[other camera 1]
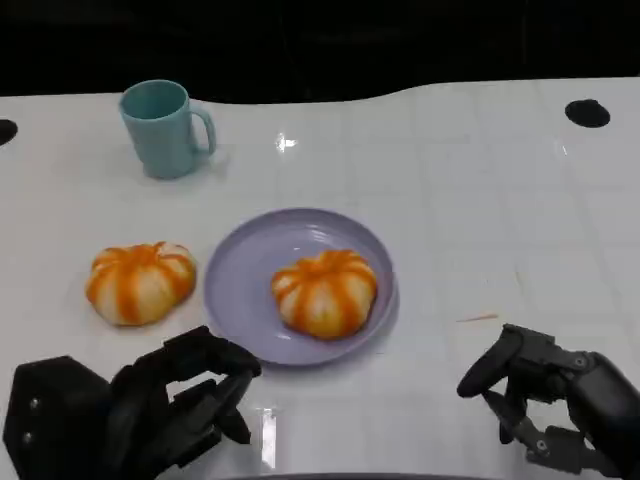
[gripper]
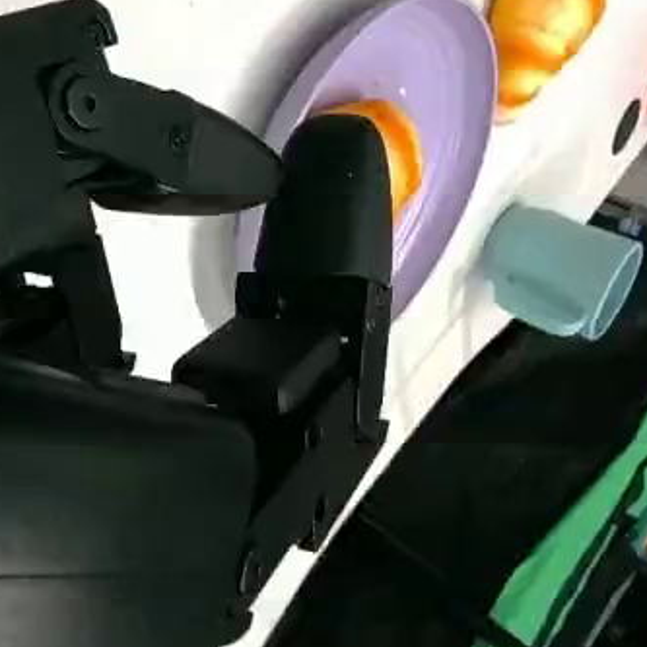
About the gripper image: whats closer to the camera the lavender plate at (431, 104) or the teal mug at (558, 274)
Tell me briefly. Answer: Should be the lavender plate.
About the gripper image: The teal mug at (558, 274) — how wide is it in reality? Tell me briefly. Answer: That'd be about 113 millimeters.
